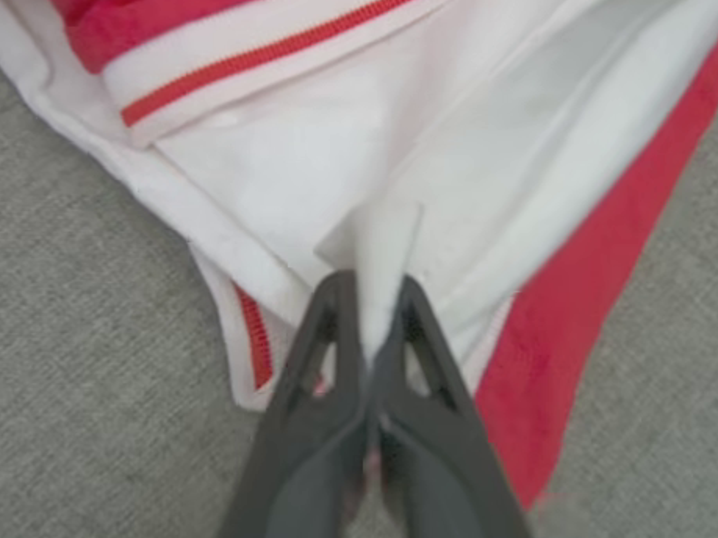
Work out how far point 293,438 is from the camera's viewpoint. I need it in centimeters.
7.8 cm

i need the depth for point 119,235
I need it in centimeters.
15.3 cm

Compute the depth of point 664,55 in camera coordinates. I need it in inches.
5.2 in

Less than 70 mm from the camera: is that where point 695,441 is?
no

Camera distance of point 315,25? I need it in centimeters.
15.5 cm

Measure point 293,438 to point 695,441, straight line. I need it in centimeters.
11.4 cm

